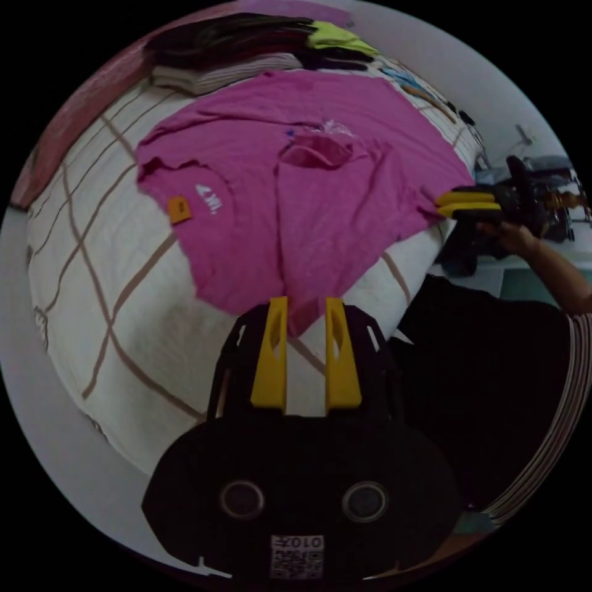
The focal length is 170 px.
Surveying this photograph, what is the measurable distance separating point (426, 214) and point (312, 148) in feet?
0.804

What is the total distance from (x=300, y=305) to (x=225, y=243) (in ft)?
0.400

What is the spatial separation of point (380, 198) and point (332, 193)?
0.087 meters

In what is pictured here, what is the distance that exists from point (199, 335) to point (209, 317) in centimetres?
2.7

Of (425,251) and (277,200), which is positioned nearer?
(277,200)

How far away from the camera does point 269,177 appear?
204 millimetres

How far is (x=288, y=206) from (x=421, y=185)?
1.006ft

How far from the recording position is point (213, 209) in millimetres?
187

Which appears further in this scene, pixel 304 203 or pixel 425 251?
pixel 425 251

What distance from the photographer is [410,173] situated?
0.256 meters

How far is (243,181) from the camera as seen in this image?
196 millimetres

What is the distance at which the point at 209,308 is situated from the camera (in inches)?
7.86

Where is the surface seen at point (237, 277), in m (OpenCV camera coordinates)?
(-0.074, -0.029, 0.200)

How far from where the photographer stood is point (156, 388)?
175 mm

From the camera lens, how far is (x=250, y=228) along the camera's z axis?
0.203 metres

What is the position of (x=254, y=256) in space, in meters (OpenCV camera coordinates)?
(-0.054, -0.056, 0.205)

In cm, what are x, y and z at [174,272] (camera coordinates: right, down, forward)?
(-15.8, -3.8, 18.5)

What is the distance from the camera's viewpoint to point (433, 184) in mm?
274

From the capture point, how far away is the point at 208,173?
0.597ft

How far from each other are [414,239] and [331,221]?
169 mm
